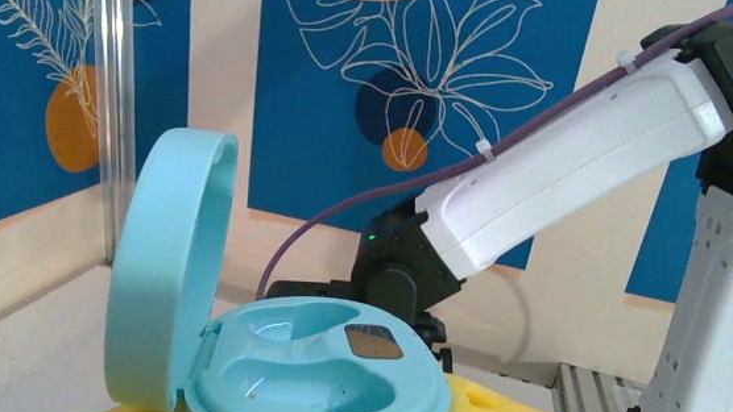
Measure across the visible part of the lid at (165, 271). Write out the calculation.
True size ~ 3.9 cm
Edge pixels: (138, 405), (195, 130)
Size in pixels = sqrt((195 - 138)**2 + (405 - 130)**2) = 281 px
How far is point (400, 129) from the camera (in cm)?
70.5
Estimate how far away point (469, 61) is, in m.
0.65
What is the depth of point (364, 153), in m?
0.73
